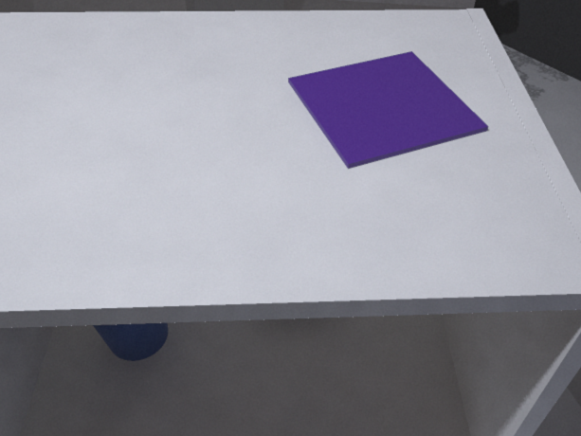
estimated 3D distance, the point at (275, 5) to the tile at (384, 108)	195.6 centimetres.
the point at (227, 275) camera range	23.6 centimetres.
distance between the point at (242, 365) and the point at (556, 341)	25.4 centimetres.
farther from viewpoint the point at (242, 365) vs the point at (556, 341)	The point at (242, 365).
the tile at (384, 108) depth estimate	31.0 centimetres.
